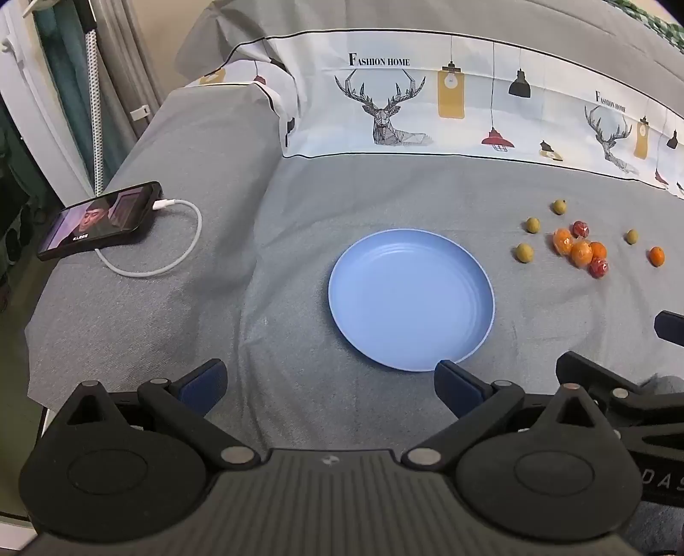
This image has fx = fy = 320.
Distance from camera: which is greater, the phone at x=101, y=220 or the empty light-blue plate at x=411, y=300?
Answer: the empty light-blue plate
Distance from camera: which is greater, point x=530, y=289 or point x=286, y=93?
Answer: point x=286, y=93
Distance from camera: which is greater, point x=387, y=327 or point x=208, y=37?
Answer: point x=208, y=37
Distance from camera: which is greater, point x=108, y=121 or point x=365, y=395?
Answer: point x=108, y=121
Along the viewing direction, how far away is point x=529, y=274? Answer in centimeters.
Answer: roughly 38.8 cm
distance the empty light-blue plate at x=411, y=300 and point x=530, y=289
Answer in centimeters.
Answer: roughly 17.5 cm
